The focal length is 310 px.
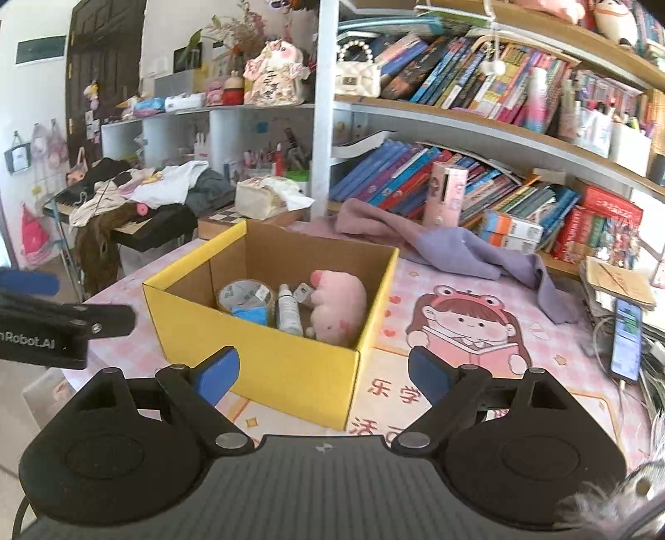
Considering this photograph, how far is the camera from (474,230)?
70.8 centimetres

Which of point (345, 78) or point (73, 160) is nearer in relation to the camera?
point (345, 78)

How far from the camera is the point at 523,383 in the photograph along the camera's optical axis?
72mm

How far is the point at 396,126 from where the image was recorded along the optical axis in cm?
85.0

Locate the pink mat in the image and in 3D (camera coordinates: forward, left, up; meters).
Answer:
(547,360), at (0.385, -0.358, -0.133)

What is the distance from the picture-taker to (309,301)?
1.476 feet

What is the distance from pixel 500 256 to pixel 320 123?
20.13 inches

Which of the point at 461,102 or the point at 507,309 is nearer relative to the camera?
the point at 507,309

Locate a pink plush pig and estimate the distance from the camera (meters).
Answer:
(337, 308), 0.390 meters

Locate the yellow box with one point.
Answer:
(291, 374)

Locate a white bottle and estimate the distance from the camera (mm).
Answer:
(289, 312), 415 mm

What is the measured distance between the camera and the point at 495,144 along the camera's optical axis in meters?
0.72

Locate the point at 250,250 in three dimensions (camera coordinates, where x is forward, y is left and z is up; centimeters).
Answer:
(48.9, 11.6, 4.2)

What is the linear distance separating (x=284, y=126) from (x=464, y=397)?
3.692 ft

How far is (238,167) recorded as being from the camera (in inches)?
39.82

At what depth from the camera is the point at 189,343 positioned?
311 mm

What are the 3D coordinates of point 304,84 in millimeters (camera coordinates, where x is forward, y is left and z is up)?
(698, 49, 505)

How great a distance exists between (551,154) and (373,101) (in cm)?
53.3

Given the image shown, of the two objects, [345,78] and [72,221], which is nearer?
[345,78]

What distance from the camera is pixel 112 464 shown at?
0.04m

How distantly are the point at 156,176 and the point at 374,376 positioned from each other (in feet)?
2.83

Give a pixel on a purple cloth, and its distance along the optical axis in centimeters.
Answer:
(457, 249), 59.1 centimeters

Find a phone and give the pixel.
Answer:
(626, 341)
